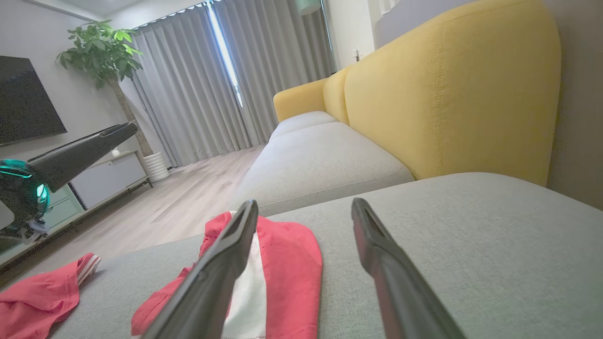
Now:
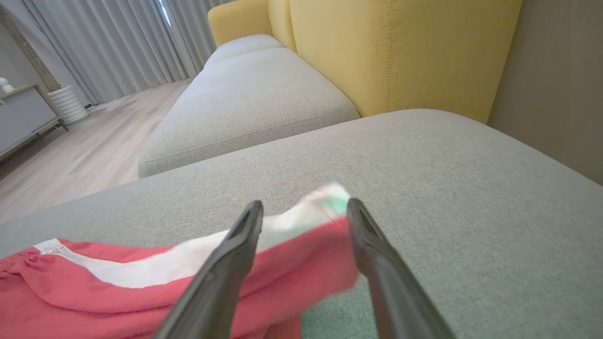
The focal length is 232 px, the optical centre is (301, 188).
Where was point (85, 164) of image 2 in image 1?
[164, 215]
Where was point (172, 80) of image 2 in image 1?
[239, 148]
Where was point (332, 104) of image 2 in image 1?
[389, 169]
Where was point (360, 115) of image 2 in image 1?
[415, 177]
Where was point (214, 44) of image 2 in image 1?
[275, 120]
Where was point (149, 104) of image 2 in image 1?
[219, 168]
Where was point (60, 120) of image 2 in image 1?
[148, 179]
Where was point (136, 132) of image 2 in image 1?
[208, 190]
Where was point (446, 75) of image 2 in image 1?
[495, 142]
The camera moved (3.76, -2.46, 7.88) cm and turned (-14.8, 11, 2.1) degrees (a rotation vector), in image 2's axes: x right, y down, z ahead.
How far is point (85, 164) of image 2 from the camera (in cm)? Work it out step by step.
Same point in image 1: (164, 215)
Lens distortion: too large to triangulate
Estimated depth ≈ 149.3 cm
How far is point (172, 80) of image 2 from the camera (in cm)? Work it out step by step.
Same point in image 1: (239, 148)
Lens distortion: small
Corrected for the turn = (239, 148) rotated by (14.8, -11, -2.1) degrees = (177, 79)
Disparity in x = 177 - 172 = 5 px, too small to triangulate
Estimated depth ≈ 313.5 cm
